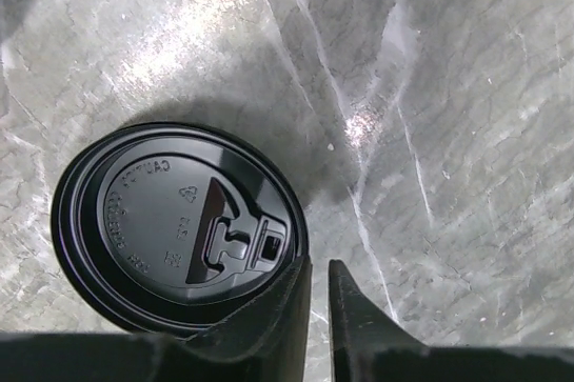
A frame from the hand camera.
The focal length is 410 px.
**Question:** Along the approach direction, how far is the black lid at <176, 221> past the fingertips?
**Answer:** Still 1.8 cm.

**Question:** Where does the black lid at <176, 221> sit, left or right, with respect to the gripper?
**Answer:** Left, I think.

